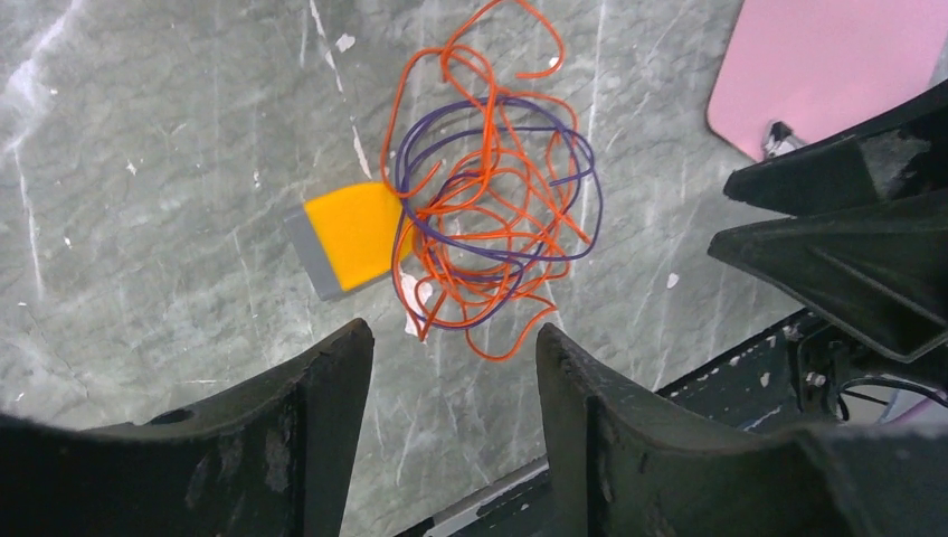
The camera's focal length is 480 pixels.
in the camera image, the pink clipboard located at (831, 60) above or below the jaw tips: Above
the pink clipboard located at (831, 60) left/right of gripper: Right
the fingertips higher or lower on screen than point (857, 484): Higher
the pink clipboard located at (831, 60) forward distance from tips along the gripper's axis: 25.7 cm
